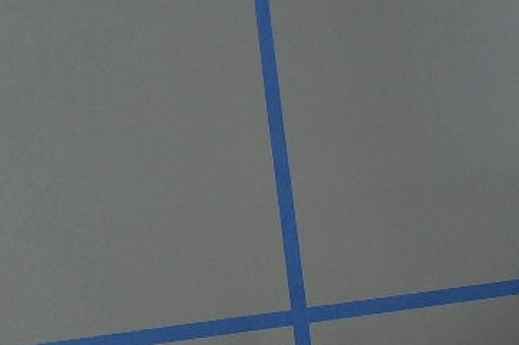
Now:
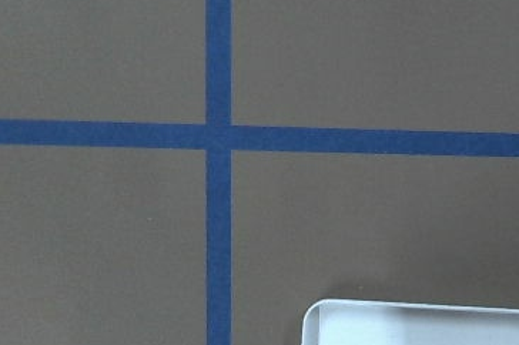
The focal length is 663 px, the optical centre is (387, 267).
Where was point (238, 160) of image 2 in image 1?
[314, 329]
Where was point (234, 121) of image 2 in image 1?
[308, 305]
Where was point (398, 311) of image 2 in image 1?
out of view
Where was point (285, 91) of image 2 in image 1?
[337, 282]
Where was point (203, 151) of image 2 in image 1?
[291, 327]
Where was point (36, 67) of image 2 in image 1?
[182, 292]
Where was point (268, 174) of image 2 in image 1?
[333, 334]
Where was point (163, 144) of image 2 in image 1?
[265, 326]
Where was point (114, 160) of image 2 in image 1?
[235, 341]
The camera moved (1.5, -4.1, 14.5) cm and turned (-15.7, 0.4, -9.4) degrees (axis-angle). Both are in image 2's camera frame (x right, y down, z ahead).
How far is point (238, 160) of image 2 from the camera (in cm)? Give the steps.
Same point in image 1: (314, 329)
Lens distortion: small
Without the rotation = (314, 329) rotated by (15.7, -0.4, 9.4) degrees = (314, 133)
Parallax in x = 314 - 238 = 76 px
Pixels from centre = 314 - 387 = -73 px
Depth = (focal length × move right - pixels from centre × move ahead) / parallax = (663 × 1.5 - (-73) × 14.5) / 76 = (994.5 - (-1058.5)) / 76 = 2053 / 76 = 27.0 cm
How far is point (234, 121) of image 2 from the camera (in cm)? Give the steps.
Same point in image 1: (308, 305)
Lens distortion: small
Without the rotation = (308, 305) rotated by (15.7, -0.4, 9.4) degrees = (311, 107)
Parallax in x = 311 - 234 = 77 px
Pixels from centre = 311 - 387 = -76 px
Depth = (focal length × move right - pixels from centre × move ahead) / parallax = (663 × 1.5 - (-76) × 14.5) / 77 = (994.5 - (-1102)) / 77 = 2096.5 / 77 = 27.2 cm
